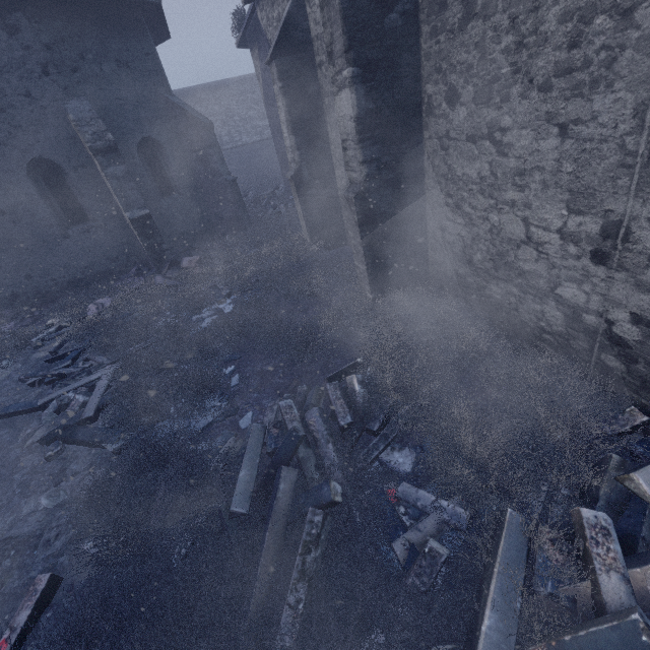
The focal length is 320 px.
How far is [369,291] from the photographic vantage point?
19.7 ft

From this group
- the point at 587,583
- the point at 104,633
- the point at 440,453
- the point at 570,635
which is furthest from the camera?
the point at 440,453

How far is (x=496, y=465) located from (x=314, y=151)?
27.1 feet

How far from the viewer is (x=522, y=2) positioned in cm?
299

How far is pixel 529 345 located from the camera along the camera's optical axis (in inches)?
173

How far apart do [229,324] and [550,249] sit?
5.25 metres

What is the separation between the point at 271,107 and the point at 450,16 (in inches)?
552

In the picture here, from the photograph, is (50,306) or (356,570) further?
(50,306)

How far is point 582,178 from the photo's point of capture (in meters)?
3.03

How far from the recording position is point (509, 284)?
434 cm

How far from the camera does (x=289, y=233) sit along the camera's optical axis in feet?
35.8

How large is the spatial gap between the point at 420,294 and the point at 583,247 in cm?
289

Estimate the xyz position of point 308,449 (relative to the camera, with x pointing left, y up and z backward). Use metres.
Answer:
(0.19, -1.41, -3.69)

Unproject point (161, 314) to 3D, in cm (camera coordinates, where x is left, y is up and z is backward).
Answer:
(389, 25, -776)

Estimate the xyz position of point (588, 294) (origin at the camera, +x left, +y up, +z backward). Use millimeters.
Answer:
(-2726, 320, -3361)

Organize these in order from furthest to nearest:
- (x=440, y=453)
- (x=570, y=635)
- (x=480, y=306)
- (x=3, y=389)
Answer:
(x=3, y=389)
(x=480, y=306)
(x=440, y=453)
(x=570, y=635)

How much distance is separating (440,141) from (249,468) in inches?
196

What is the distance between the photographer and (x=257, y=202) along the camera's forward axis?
17250 millimetres

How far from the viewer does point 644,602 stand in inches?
82.9

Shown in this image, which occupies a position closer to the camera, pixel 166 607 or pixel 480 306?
pixel 166 607

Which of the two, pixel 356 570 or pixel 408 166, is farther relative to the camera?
pixel 408 166

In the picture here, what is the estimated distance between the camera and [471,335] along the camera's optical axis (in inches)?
187

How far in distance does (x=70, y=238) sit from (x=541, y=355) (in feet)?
41.4
